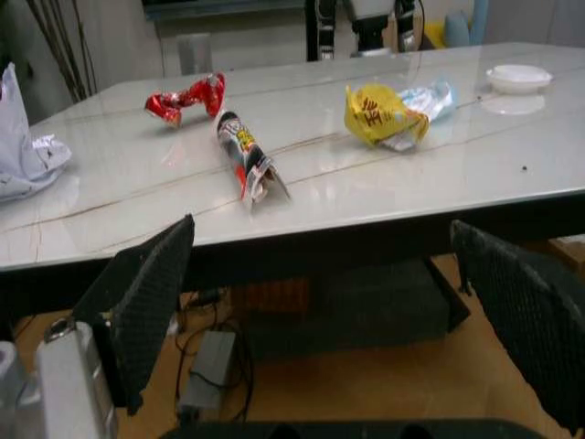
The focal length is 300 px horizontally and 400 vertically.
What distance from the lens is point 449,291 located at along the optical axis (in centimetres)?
120.5

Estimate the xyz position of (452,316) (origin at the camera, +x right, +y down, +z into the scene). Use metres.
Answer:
(0.629, 0.286, 1.138)

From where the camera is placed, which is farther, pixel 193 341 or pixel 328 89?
pixel 193 341

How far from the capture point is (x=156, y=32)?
2.270m

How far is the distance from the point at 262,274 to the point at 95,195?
0.196 metres

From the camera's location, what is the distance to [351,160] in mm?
328

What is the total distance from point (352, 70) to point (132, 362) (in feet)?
2.508

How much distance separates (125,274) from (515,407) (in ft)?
4.042

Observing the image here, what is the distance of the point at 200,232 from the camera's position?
0.242 meters

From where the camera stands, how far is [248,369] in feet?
3.576

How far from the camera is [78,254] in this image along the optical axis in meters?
0.231

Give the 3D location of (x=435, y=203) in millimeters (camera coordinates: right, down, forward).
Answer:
(122, -9, 247)

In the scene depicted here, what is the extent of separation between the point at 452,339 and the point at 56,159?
4.160 ft

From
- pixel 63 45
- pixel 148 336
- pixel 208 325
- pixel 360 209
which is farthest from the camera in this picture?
pixel 63 45

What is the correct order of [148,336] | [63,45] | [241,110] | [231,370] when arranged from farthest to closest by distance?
1. [63,45]
2. [231,370]
3. [241,110]
4. [148,336]

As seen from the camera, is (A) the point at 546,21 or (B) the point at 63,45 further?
(B) the point at 63,45

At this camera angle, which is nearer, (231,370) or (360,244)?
(360,244)

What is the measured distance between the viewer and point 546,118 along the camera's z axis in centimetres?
38.5

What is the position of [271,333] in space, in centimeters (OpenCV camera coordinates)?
(-6.6, 31.4, 108.0)

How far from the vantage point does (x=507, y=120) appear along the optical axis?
15.27 inches

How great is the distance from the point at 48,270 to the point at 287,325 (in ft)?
3.023

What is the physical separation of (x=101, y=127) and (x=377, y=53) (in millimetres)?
830

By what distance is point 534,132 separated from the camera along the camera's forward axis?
351 mm
